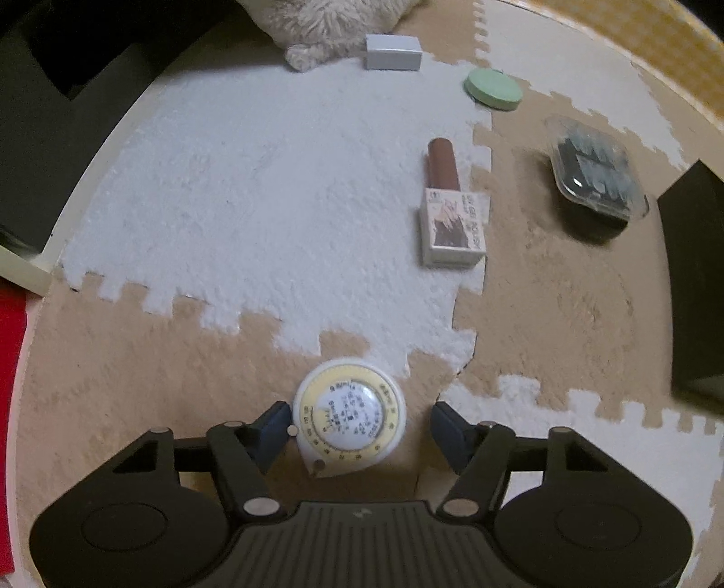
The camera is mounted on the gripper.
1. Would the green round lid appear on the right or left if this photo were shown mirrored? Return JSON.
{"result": "left"}
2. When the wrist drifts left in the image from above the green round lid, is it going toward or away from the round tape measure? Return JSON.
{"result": "toward"}
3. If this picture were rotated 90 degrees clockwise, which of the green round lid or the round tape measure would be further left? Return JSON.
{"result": "the round tape measure"}
